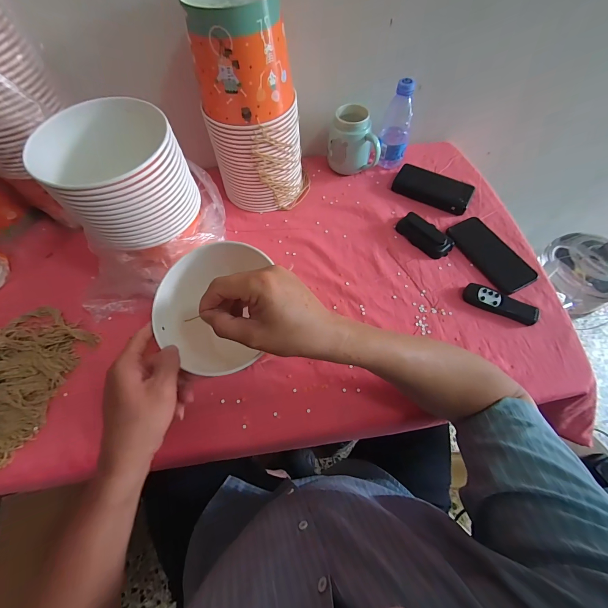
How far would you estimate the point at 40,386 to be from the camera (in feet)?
1.441

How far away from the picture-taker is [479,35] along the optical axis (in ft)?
1.777

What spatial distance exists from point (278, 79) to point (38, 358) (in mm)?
556

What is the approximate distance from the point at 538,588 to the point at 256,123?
23.21 inches

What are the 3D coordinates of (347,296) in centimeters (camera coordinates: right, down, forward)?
(7.6, -1.2, 51.8)

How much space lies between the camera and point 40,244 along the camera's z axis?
58.2cm

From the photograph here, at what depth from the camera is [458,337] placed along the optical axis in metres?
0.480

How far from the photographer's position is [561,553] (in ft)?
0.700

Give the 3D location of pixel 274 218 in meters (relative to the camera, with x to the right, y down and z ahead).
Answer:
(-0.060, -0.177, 0.608)

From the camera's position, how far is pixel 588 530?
0.218m

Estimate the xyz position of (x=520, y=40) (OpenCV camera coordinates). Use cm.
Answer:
(36.8, -44.7, 50.0)

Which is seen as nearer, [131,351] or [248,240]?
[131,351]

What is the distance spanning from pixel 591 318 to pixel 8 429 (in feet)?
6.667

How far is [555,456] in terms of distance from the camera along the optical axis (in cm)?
27.5

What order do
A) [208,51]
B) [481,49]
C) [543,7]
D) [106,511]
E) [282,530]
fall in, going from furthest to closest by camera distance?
1. [481,49]
2. [543,7]
3. [208,51]
4. [282,530]
5. [106,511]

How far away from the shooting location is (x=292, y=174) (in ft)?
1.917

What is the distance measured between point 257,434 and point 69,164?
43.8 cm

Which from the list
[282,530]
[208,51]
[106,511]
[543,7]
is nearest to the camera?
[106,511]

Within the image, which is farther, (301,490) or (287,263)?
(287,263)

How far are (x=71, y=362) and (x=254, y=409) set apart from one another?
30.2 centimetres

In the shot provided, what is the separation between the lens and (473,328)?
486 millimetres

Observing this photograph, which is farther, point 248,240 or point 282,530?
point 248,240

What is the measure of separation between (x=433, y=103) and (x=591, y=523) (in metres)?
0.745
